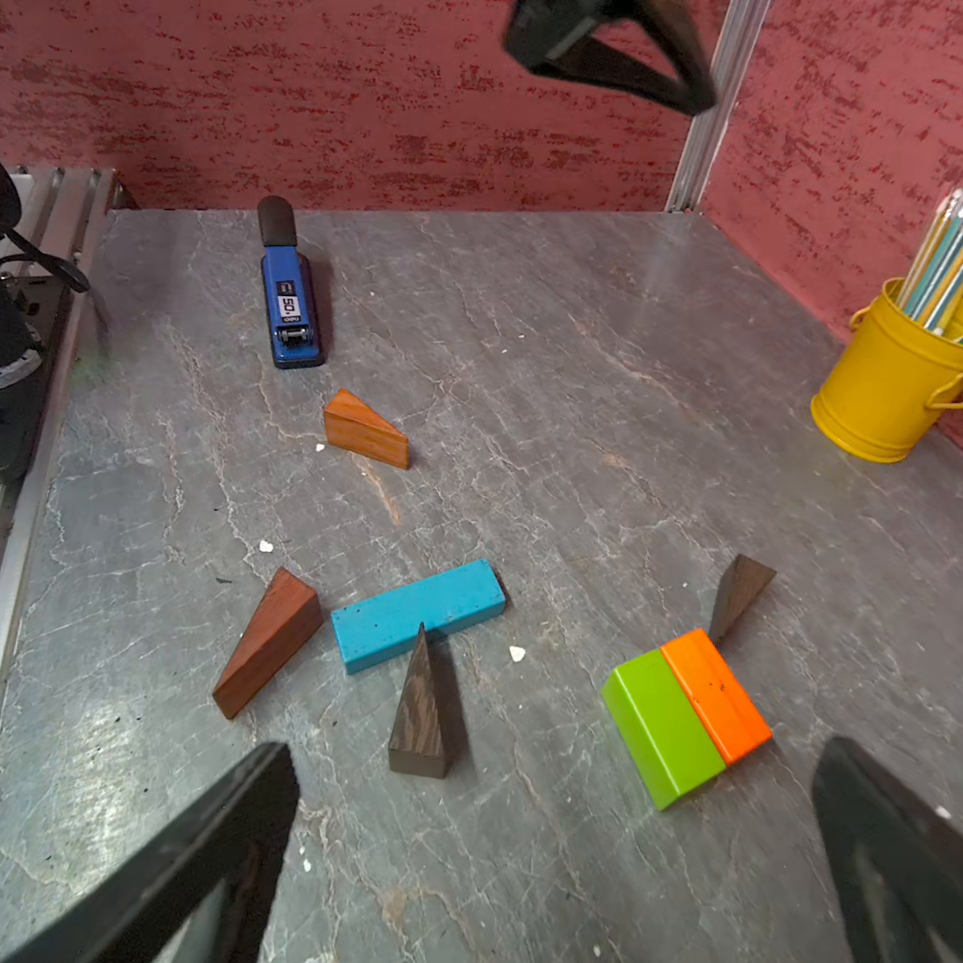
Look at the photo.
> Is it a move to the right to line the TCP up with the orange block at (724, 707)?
yes
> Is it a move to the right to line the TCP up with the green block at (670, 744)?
yes
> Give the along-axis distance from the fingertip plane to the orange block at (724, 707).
5.3 in
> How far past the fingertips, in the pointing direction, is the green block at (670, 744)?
4.5 in
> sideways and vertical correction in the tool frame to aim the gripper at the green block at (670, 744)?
right by 2.3 in and down by 5.4 in
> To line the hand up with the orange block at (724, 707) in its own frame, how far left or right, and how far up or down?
right by 3.5 in and down by 5.3 in
